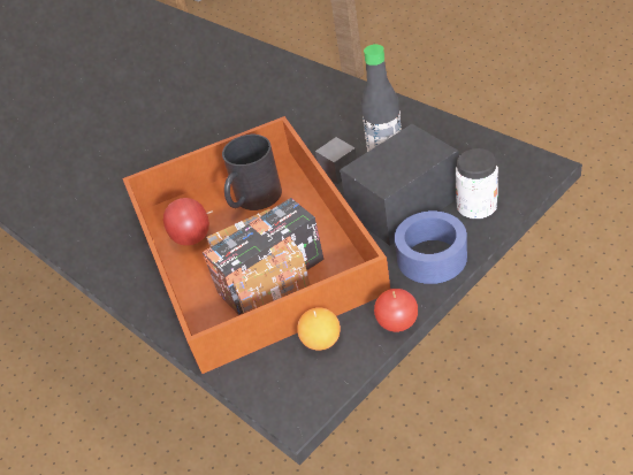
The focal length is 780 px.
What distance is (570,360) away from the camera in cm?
185.8

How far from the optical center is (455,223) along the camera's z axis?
1.160 meters

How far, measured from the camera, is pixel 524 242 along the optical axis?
7.068 ft

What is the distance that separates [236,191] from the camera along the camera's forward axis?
130.6cm

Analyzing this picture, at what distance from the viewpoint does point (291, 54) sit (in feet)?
5.437

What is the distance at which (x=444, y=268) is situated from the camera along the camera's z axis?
44.35 inches

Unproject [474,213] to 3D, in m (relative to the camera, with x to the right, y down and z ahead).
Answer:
(0.246, -0.037, 1.213)

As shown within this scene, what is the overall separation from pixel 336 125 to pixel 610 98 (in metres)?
1.435

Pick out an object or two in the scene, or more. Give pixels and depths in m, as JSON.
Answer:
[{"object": "bottle", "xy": [379, 100], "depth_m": 1.225}, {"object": "box", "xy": [261, 246], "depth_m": 1.120}]

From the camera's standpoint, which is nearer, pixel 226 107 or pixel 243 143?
pixel 243 143

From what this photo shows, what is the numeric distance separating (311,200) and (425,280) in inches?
10.68

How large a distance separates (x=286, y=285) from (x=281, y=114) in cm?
47.8

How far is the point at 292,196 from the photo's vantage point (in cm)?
133.1

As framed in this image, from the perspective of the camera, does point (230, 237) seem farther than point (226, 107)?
No

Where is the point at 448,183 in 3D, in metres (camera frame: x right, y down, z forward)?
(0.207, -0.085, 1.229)

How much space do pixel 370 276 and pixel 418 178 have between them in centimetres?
17.6

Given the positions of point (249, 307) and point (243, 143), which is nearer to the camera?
point (249, 307)

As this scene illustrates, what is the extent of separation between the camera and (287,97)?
154.9cm
